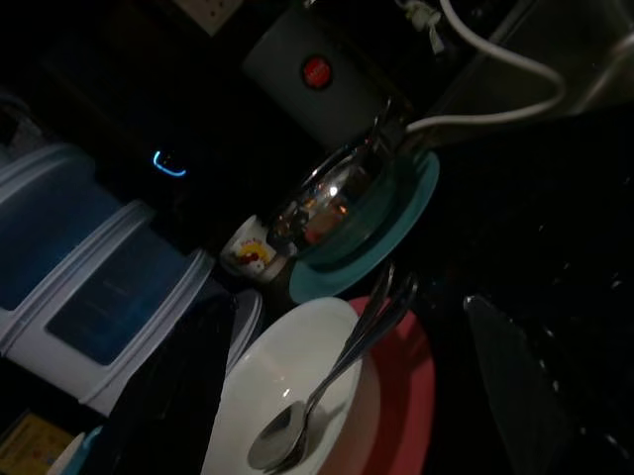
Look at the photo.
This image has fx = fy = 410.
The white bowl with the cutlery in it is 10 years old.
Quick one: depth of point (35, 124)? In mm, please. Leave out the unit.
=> 495
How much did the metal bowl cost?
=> I can't tell the bowl's price from a photo.
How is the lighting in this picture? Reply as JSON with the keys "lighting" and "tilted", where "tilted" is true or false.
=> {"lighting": "dim", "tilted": true}
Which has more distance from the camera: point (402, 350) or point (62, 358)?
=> point (62, 358)
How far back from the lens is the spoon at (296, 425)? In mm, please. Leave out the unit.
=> 228
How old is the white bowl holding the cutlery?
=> 10 years old
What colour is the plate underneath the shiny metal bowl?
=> Teal
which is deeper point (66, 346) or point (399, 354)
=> point (66, 346)
